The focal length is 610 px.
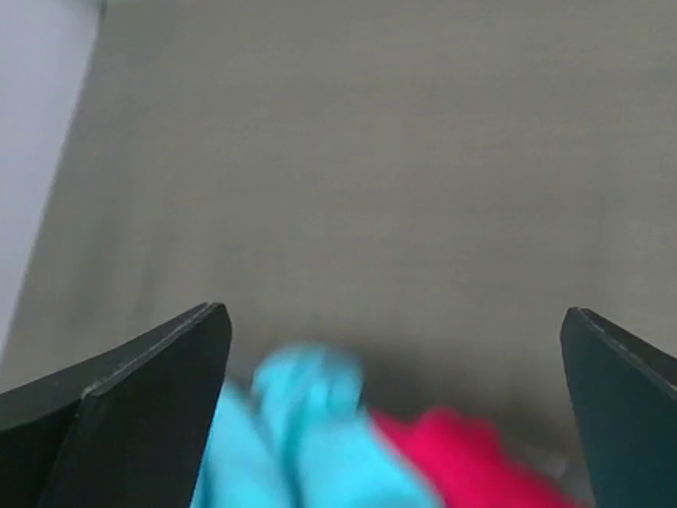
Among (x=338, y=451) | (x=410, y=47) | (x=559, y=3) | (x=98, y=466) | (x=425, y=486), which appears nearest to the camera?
(x=98, y=466)

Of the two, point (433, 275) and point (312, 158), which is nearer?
point (433, 275)

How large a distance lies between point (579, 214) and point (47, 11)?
71.2 cm

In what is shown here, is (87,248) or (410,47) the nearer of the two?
(410,47)

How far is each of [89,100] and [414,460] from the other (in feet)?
2.079

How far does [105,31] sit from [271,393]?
1.926 feet

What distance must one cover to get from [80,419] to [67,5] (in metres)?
0.859

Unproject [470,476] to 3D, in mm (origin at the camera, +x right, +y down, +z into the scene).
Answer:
(63, 105, 286)

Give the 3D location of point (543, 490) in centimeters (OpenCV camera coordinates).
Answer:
(9.9, 11.4, 28.7)

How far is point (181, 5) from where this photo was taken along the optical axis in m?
0.700

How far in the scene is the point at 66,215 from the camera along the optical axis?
0.729m

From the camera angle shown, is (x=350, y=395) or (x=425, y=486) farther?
(x=350, y=395)

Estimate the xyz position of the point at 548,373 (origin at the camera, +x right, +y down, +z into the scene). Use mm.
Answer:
(140, 79, 394)

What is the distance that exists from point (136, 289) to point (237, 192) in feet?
0.496

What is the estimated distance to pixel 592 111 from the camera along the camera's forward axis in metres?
0.414

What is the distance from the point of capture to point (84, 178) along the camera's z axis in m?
0.726

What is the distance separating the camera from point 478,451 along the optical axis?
0.293 meters

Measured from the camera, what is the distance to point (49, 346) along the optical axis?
0.695 meters

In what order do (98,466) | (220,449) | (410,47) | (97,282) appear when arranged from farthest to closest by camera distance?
(97,282), (410,47), (220,449), (98,466)

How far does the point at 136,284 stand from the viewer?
25.17 inches

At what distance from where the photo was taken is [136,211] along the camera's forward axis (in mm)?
664

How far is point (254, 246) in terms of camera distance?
56.2cm

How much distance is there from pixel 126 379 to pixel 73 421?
0.015 metres
